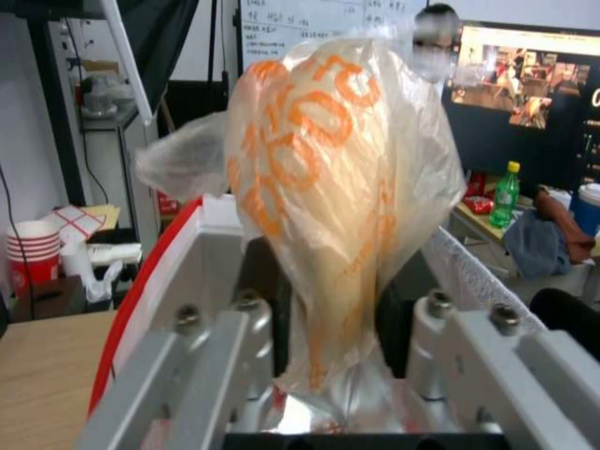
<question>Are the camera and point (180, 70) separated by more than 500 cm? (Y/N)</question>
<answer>N.</answer>
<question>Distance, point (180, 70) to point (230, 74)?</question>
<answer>38.2 cm.</answer>
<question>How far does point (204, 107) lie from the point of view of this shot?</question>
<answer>242.8 cm.</answer>
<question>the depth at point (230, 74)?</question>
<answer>234.3 cm.</answer>
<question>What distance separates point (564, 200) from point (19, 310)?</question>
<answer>166.2 cm.</answer>
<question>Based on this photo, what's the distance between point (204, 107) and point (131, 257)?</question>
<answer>160.3 cm.</answer>
